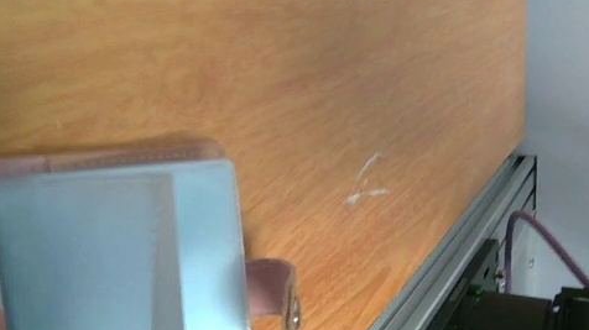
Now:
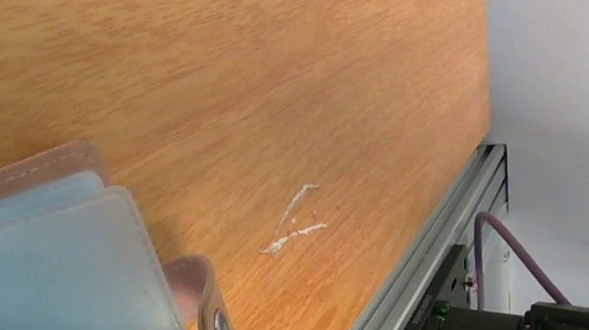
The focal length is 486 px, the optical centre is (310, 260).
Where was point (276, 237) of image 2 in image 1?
[352, 192]
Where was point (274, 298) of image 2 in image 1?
[346, 244]
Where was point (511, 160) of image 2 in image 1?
[540, 170]
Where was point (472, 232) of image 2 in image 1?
[504, 230]
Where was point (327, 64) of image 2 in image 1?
[399, 53]
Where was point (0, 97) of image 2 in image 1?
[192, 38]
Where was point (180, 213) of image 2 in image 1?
[290, 153]
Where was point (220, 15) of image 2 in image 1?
[329, 0]
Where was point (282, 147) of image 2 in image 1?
[362, 117]
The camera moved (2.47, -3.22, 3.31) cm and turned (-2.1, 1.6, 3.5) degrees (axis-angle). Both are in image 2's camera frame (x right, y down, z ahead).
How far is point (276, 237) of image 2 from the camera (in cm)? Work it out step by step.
In image 1: (352, 192)
Lens distortion: small
Without the rotation = (352, 192) rotated by (2.1, -1.6, -3.5) degrees = (334, 172)
Disparity in y = 172 - 237 = -65 px
Pixels from centre = 172 - 260 = -88 px
Depth = (focal length × move down - pixels from centre × move ahead) / disparity = (486 × (-3.22) - (-88) × 3.31) / (-65) = (-1564.92 - (-291.28)) / (-65) = -1273.64 / (-65) = 19.6 cm
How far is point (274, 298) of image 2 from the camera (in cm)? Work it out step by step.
In image 1: (346, 244)
Lens distortion: small
Without the rotation = (346, 244) rotated by (2.1, -1.6, -3.5) degrees = (331, 224)
Disparity in y = 224 - 298 = -74 px
Pixels from centre = 224 - 260 = -36 px
Depth = (focal length × move down - pixels from centre × move ahead) / disparity = (486 × (-3.22) - (-36) × 3.31) / (-74) = (-1564.92 - (-119.16)) / (-74) = -1445.76 / (-74) = 19.5 cm
